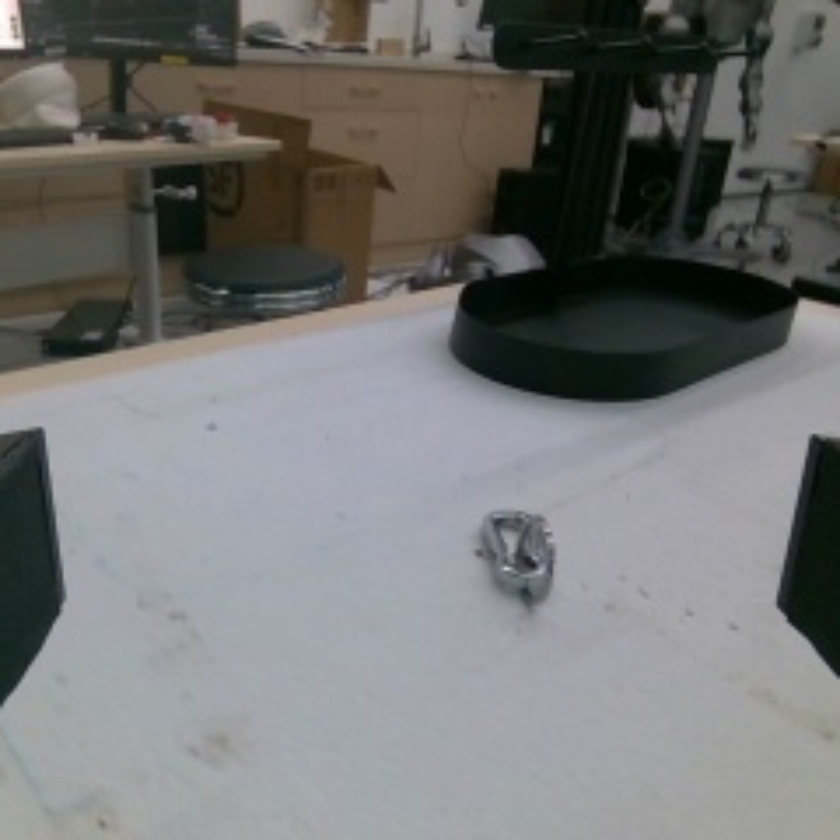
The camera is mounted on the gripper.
Take the black tray at (617,327) as the reference point: in the frame, is the small silver metal carabiner clip up or down from it? Format: JSON
Answer:
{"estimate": "down"}
Does the small silver metal carabiner clip measure less than 5 cm in width? Format: JSON
Answer:
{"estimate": true}
Say right or left: which way should the black tray at (617,327) move to be centred horizontally in this photo? Format: JSON
Answer:
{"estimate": "left"}
The black tray at (617,327) is staying where it is; to get the small silver metal carabiner clip there, must it go farther from the camera or closer to it? Format: JSON
Answer:
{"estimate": "farther"}
